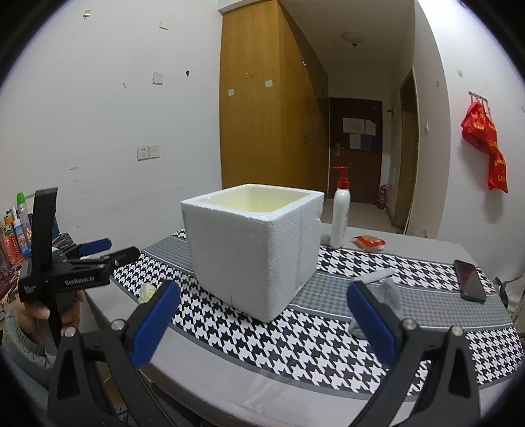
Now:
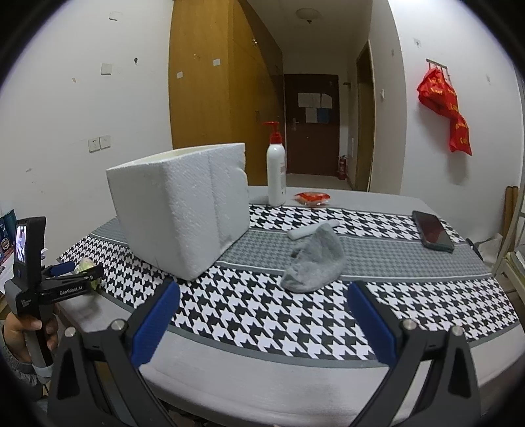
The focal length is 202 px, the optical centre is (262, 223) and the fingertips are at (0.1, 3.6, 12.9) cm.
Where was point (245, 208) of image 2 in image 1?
[316, 254]
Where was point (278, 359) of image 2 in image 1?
[347, 395]
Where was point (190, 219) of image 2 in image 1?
[281, 272]
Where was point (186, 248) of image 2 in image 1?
[272, 297]
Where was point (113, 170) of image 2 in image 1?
[193, 207]
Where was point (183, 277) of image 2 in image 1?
[260, 318]
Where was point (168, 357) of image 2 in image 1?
[250, 394]
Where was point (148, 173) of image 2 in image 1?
[247, 227]
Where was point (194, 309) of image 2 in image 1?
[273, 350]
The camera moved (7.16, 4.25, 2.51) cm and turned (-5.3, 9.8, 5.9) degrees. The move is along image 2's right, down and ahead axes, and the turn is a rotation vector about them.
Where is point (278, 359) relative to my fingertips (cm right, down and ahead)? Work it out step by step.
Same point in image 1: (347, 395)
Lens distortion: too large to triangulate
Depth ≈ 15.6 cm
Right of the camera ≈ 1.4 cm
Down from the camera ≈ 12.7 cm
From the fingertips = (right, down, depth) - fingertips = (1.4, 12.7, 15.6) - (0.1, 3.6, 12.9) = (1.3, 9.1, 2.7) cm
Would the fingertips close on that exact spot? no
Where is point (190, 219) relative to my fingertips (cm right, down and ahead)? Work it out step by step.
Same point in image 1: (281, 272)
Lens distortion: too large to triangulate
Depth ≈ 22.8 cm
Right of the camera ≈ -8.6 cm
Down from the camera ≈ -0.5 cm
From the fingertips = (right, down, depth) - fingertips = (-8.6, -0.5, 22.8) - (0.1, 3.6, 12.9) = (-8.7, -4.1, 9.9) cm
Would the fingertips close on that exact spot? no
